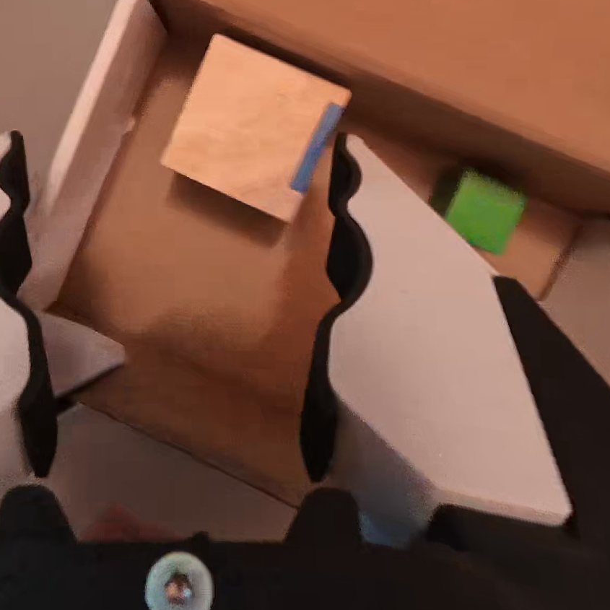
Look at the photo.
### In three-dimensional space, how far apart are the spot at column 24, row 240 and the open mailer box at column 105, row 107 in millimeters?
about 63 millimetres

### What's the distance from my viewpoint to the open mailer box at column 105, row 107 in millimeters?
about 146 millimetres

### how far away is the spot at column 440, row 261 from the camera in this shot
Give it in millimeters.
about 99 millimetres

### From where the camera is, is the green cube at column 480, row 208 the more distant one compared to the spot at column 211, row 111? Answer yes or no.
yes

